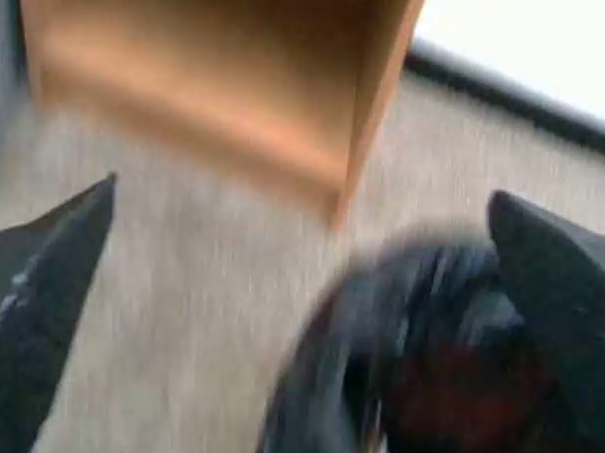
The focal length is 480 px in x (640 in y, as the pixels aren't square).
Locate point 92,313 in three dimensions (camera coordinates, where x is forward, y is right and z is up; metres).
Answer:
(0.471, -0.211, -0.065)

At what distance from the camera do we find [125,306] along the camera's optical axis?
19.19 inches

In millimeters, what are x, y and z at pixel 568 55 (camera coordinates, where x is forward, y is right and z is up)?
(793, 422, 205)

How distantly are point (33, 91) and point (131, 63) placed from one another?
124mm

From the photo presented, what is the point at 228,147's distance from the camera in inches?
22.79

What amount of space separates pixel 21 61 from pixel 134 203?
0.206 meters

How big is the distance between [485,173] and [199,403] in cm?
54.6

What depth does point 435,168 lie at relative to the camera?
769 mm

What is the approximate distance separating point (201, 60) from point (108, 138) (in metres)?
0.140

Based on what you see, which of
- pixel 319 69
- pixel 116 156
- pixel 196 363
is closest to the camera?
pixel 196 363

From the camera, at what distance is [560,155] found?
33.79 inches

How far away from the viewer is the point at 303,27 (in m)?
0.707

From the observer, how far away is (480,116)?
2.806ft

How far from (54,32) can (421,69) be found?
0.578 meters

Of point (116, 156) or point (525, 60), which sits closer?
point (116, 156)

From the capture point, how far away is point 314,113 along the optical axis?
2.047 ft

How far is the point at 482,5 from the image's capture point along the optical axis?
76.9 centimetres

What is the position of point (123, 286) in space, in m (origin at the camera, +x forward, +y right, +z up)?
(0.496, -0.189, -0.047)

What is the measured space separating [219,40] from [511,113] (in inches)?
20.59

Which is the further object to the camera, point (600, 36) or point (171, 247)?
point (600, 36)

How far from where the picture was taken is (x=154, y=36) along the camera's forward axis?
2.001 feet

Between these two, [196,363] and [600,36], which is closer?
[196,363]

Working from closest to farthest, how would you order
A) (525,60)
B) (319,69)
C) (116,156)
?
(116,156), (319,69), (525,60)
